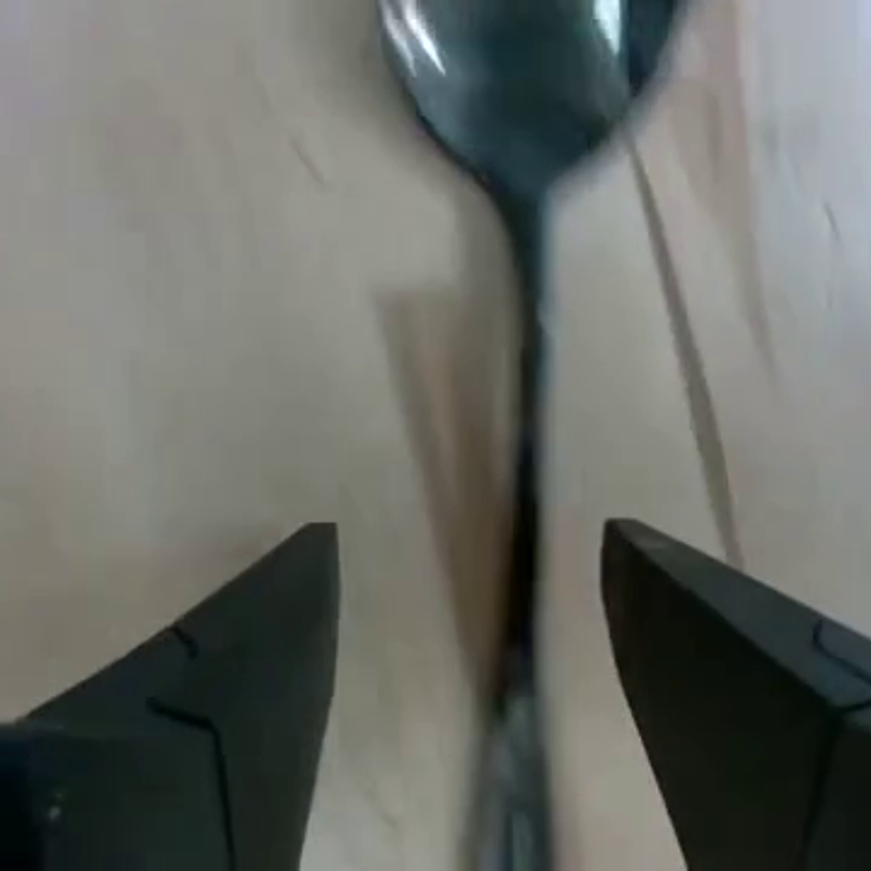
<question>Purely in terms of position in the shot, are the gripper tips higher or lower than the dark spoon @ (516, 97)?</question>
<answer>In the shot, the gripper tips appear lower than the dark spoon @ (516, 97).</answer>
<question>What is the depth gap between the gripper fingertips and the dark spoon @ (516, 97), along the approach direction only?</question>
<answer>About 1.2 inches along the axis.</answer>
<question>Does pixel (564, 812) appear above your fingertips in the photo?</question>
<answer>No.</answer>
